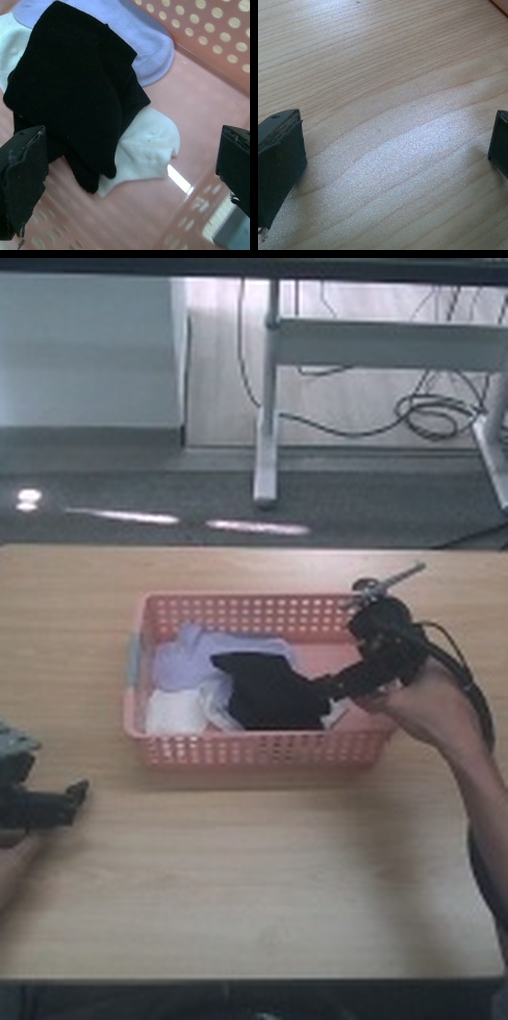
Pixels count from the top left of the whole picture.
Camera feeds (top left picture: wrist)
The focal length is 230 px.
Distance of the white sock near (149, 143) from the lens? Tell me briefly. Answer: About 7.5 inches from the camera.
From where the camera sits, does the black socks near (74, 98) lie nearer than the lilac sock near (142, 40)? Answer yes or no. Answer: yes
Estimate how far the spot at pixel (246, 126) lies from the black socks near (74, 98) in the physical scene. Tell me briefly. Answer: That's roughly 5.7 inches.
What's the range from the camera to the spot at pixel (246, 126)? Tell me briefly. Answer: About 7.8 inches.
How far away from the viewer does the spot at pixel (201, 128) sit? Tell me briefly. Answer: Close to 8.0 inches.
What depth would a depth sensor at the camera report for the spot at pixel (168, 94)? Tell me briefly. Answer: I'd estimate 8.3 inches.
Depth-wise, which is further back, the spot at pixel (238, 29) or the spot at pixel (152, 99)? Tell me briefly. Answer: Looks like the spot at pixel (152, 99).
